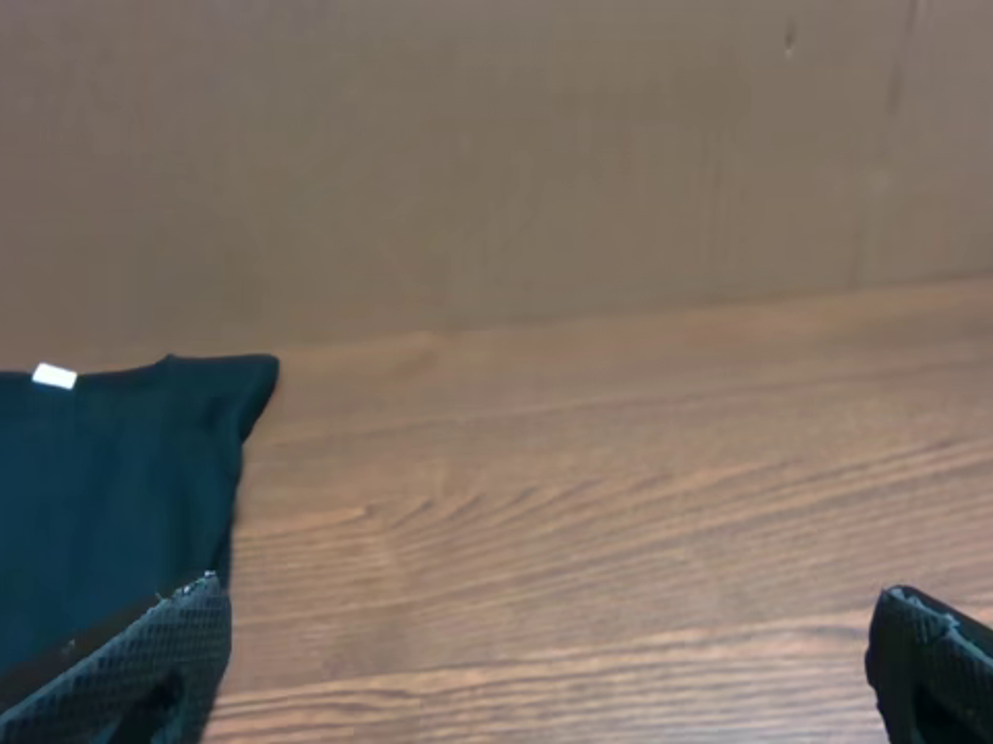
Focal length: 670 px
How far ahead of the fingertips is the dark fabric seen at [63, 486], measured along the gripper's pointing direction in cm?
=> 23.6 cm
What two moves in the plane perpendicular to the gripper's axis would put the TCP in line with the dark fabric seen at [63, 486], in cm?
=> Left by 27.7 cm and down by 14.9 cm
